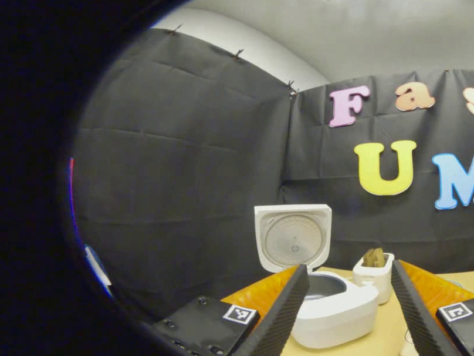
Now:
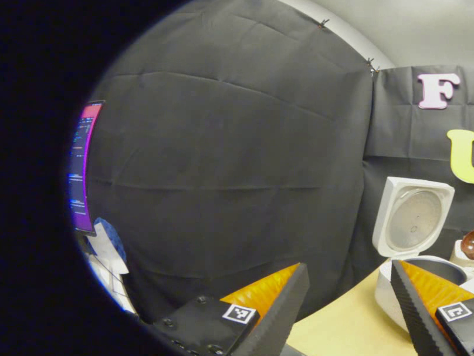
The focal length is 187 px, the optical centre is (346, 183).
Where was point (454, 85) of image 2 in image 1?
[364, 97]
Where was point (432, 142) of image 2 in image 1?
[340, 160]
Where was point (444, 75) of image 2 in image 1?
[355, 89]
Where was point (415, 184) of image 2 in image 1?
[279, 210]
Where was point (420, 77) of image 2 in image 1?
[332, 94]
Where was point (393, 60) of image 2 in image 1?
[328, 77]
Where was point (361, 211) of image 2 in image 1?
hidden
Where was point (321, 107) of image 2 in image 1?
[232, 142]
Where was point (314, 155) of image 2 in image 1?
[229, 187]
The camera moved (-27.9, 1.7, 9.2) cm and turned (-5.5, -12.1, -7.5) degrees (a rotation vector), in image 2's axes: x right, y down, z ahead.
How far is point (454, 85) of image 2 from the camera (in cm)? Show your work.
Match in image 1: (364, 97)
Lens distortion: too large to triangulate
Estimated depth ≈ 94.8 cm
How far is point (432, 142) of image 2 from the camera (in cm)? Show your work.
Match in image 1: (340, 160)
Lens distortion: too large to triangulate
Estimated depth ≈ 101.4 cm
